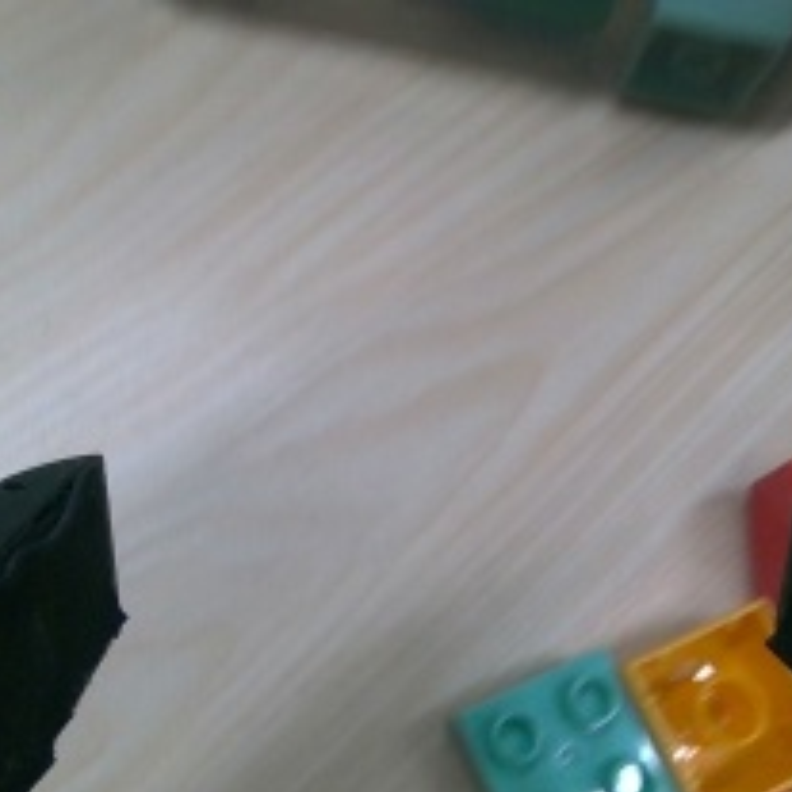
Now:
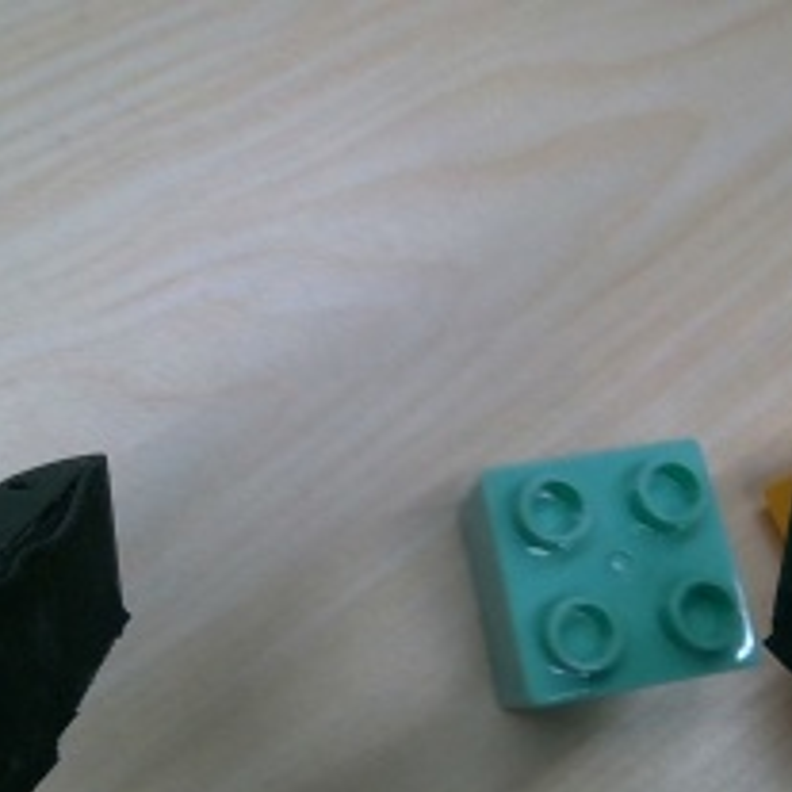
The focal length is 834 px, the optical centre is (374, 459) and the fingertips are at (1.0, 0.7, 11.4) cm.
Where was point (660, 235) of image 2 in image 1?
[515, 466]
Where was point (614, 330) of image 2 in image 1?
[490, 552]
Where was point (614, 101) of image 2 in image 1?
[472, 354]
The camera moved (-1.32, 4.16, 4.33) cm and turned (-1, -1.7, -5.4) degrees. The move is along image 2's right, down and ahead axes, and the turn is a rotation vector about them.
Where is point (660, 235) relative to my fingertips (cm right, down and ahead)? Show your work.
Match in image 1: (515, 466)
Lens distortion: small
Without the rotation = (515, 466) rotated by (1, 1.7, 5.4) degrees = (540, 466)
Disparity in y = 466 - 235 = 231 px
Pixels from centre = 466 - 459 = 7 px
Depth = (focal length * move down - pixels from centre * move ahead) / disparity = (834 * 4.16 - 7 * 4.33) / 231 = (3469.44 - 30.31) / 231 = 3439.13 / 231 = 14.9 cm
Right of the camera = (x - centre x) * depth / focal length = (660 - 374) * 14.9 / 834 = 5.1 cm
Down from the camera = (y - centre y) * depth / focal length = (235 - 459) * 14.9 / 834 = -4.0 cm
From the fingertips = (right, down, depth) - fingertips = (5.1, -4.0, 14.9) - (1.0, 0.7, 11.4) = (4.1, -4.7, 3.5) cm
Would closing now pinch that exact spot? no
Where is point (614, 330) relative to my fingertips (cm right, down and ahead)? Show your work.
Match in image 1: (490, 552)
Lens distortion: small
Without the rotation = (490, 552) rotated by (1, 1.7, 5.4) degrees = (506, 549)
Disparity in y = 549 - 330 = 219 px
Pixels from centre = 549 - 459 = 90 px
Depth = (focal length * move down - pixels from centre * move ahead) / disparity = (834 * 4.16 - 90 * 4.33) / 219 = (3469.44 - 389.7) / 219 = 3079.74 / 219 = 14.1 cm
Right of the camera = (x - centre x) * depth / focal length = (614 - 374) * 14.1 / 834 = 4.1 cm
Down from the camera = (y - centre y) * depth / focal length = (330 - 459) * 14.1 / 834 = -2.2 cm
From the fingertips = (right, down, depth) - fingertips = (4.1, -2.2, 14.1) - (1.0, 0.7, 11.4) = (3.1, -2.9, 2.7) cm
Would closing now pinch that exact spot? no
